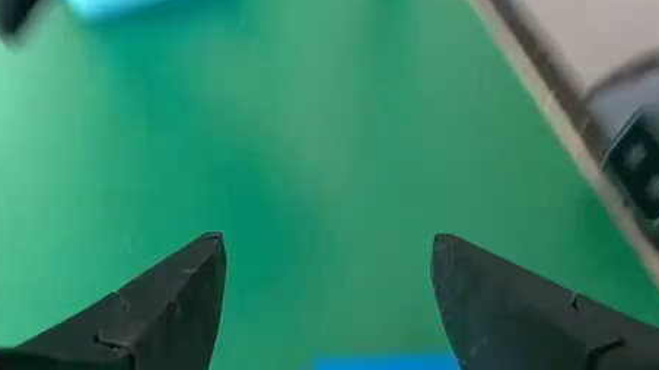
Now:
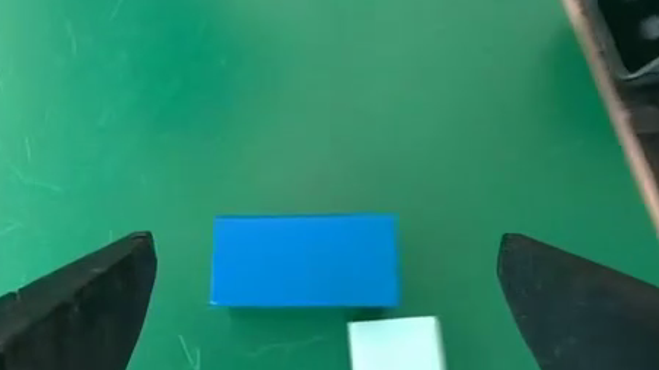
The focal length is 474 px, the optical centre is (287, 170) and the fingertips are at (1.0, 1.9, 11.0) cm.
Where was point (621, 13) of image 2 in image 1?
[631, 175]
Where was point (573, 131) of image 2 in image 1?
[611, 272]
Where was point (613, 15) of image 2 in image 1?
[625, 175]
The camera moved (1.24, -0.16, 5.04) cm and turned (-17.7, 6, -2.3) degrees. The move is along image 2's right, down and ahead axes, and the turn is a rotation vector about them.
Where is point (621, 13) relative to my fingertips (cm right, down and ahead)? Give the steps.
In image 1: (631, 175)
Lens distortion: small
Corrected for the turn = (631, 175) rotated by (17.7, -6, 2.3) degrees = (574, 42)
Disparity in x = 574 - 621 = -47 px
Pixels from centre = 574 - 287 = 287 px
Depth = (focal length * move right - pixels from centre * move ahead) / disparity = (474 * 1.24 - 287 * 5.04) / (-47) = (587.76 - 1446.48) / (-47) = -858.72 / (-47) = 18.3 cm
Right of the camera ~ 13.1 cm
Down from the camera ~ -6.1 cm
Offset = (right, down, depth) - fingertips = (13.1, -6.1, 18.3) - (1.0, 1.9, 11.0) = (12.1, -8.0, 7.3) cm
Between the fingers? no
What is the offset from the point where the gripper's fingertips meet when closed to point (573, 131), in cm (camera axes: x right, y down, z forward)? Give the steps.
In image 1: (611, 272)
Lens distortion: small
Corrected for the turn = (611, 272) rotated by (17.7, -6, 2.3) degrees = (536, 133)
Disparity in x = 536 - 573 = -37 px
Pixels from centre = 536 - 287 = 249 px
Depth = (focal length * move right - pixels from centre * move ahead) / disparity = (474 * 1.24 - 249 * 5.04) / (-37) = (587.76 - 1254.96) / (-37) = -667.2 / (-37) = 18.0 cm
Right of the camera = (x - centre x) * depth / focal length = (573 - 287) * 18.0 / 474 = 10.9 cm
Down from the camera = (y - centre y) * depth / focal length = (131 - 170) * 18.0 / 474 = -1.5 cm
Offset = (right, down, depth) - fingertips = (10.9, -1.5, 18.0) - (1.0, 1.9, 11.0) = (9.9, -3.4, 7.0) cm
Between the fingers? no
